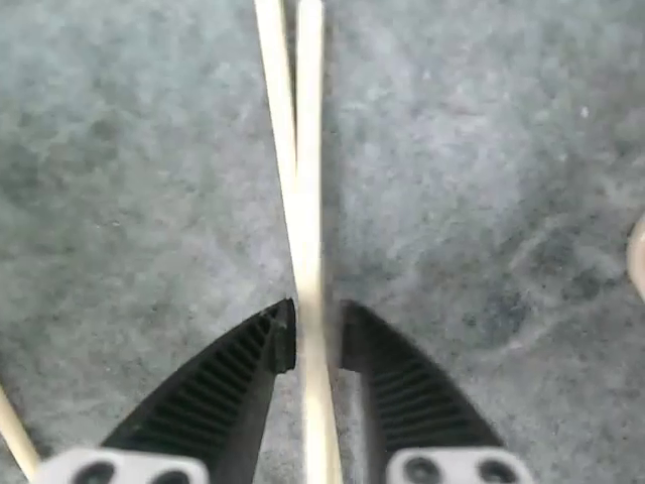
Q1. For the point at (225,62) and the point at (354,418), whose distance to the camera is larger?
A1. The point at (354,418).

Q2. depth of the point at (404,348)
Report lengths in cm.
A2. ~11.0 centimeters.

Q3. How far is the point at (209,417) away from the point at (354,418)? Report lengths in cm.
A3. ~7.9 centimeters.

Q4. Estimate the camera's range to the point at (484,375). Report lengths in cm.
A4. ~15.0 centimeters.

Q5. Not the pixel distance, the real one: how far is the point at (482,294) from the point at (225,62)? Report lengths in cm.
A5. ~10.1 centimeters.

